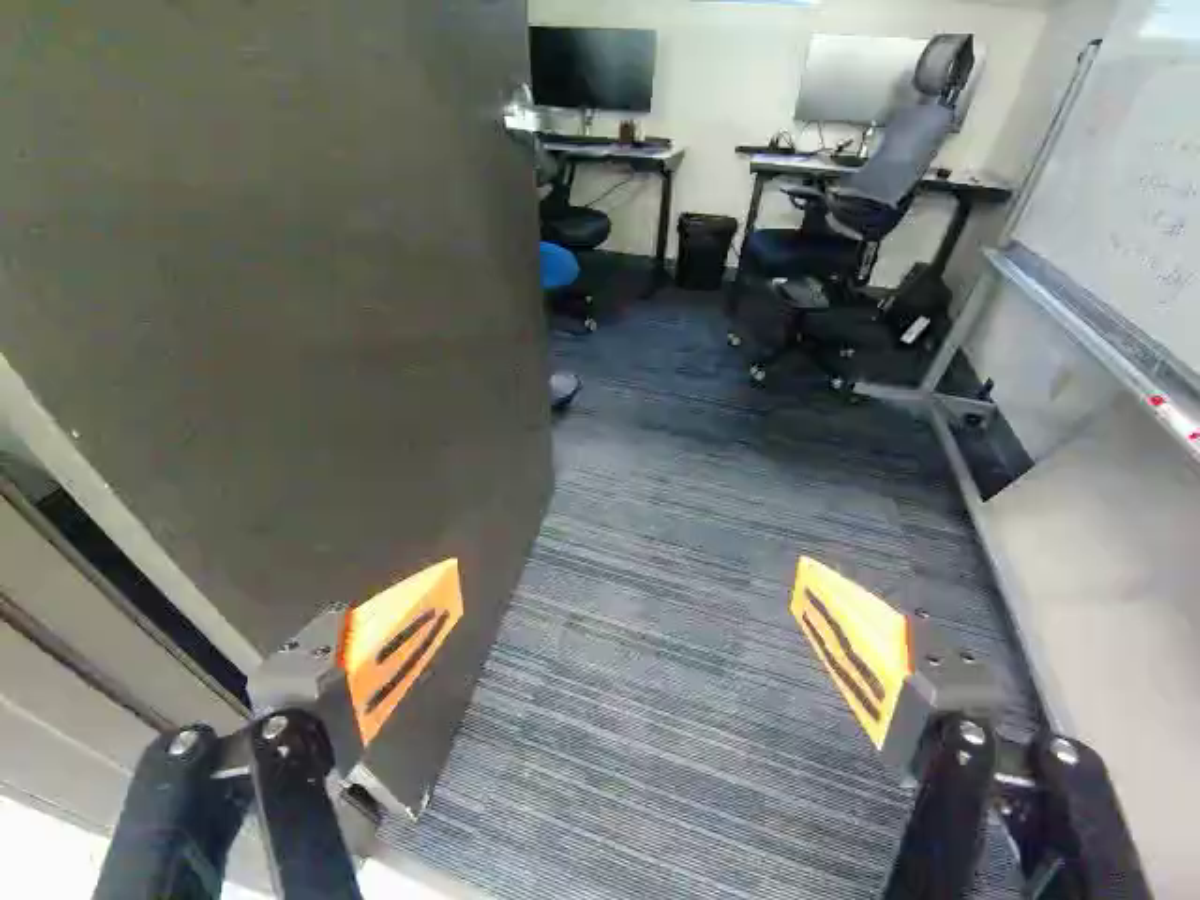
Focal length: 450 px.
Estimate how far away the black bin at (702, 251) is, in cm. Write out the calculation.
Actual span ≈ 31.4 cm
Opposite edges: (678, 249), (727, 254)
Span in the image = sqrt((727 - 678)^2 + (254 - 249)^2) = 49 px
Depth = focal length * actual span / span in the image = 450 * 31.4 / 49 = 288.4 cm
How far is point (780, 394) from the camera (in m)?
1.99
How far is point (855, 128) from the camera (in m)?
2.41
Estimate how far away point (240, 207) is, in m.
0.33
